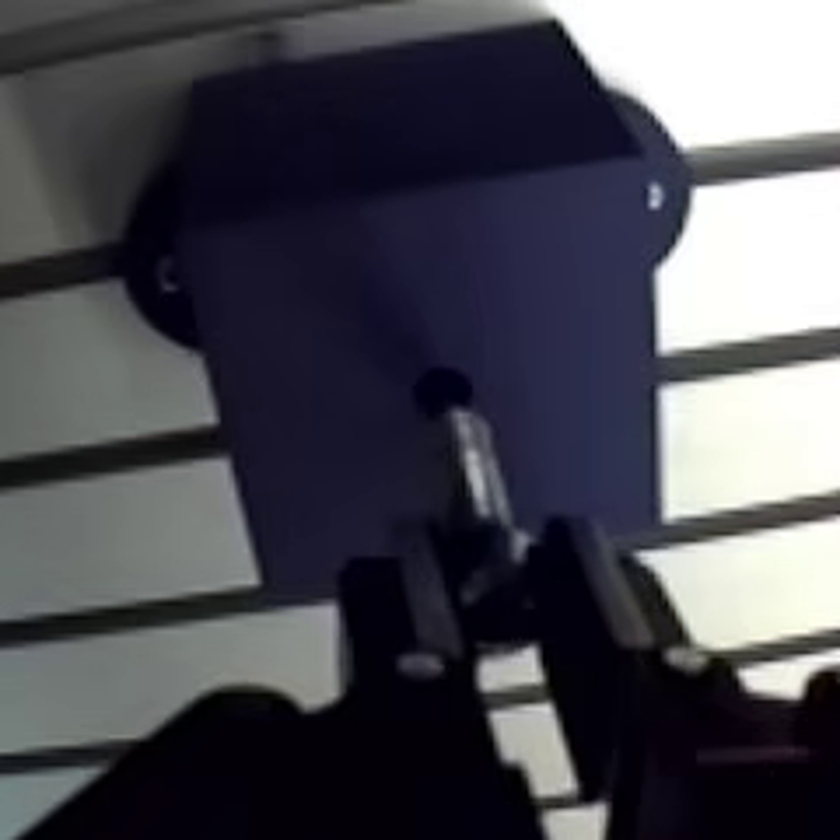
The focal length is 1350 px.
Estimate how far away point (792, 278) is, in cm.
28.5
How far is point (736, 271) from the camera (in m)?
0.28
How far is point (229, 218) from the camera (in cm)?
20.5
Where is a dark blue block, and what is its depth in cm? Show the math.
Location: (421, 218)
Endpoints: (203, 347), (657, 260)
Apparent size = sqrt((657 - 203)^2 + (347 - 260)^2) = 462 px
Real size ≈ 7.4 cm
Distance = focal length * real size / apparent size = 1350 * 7.4 / 462 = 21.6 cm
